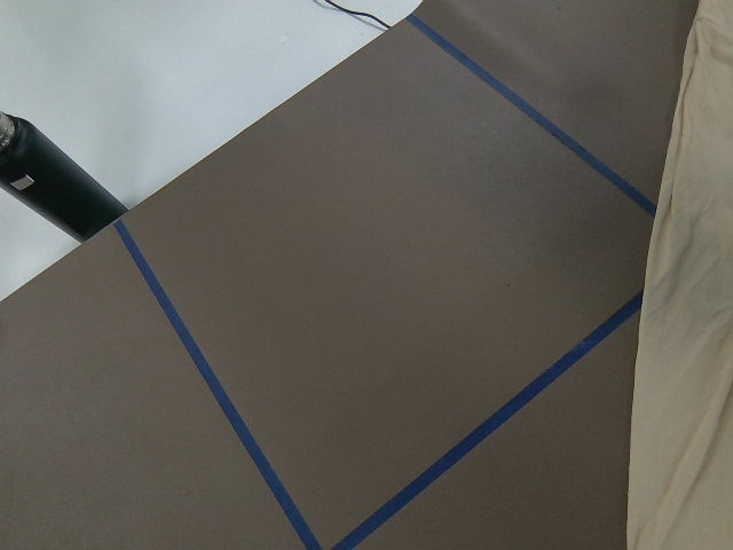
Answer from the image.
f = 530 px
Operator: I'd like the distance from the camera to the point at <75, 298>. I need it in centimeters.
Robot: It's roughly 53.8 cm from the lens.
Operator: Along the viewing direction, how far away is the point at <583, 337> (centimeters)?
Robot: Depth: 43.9 cm.
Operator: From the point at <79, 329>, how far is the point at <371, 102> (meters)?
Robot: My estimate is 0.377 m.
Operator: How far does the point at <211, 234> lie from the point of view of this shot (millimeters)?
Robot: The point at <211, 234> sits about 541 mm away.
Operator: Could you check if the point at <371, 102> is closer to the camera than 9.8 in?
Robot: No.
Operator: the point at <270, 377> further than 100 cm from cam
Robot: No.
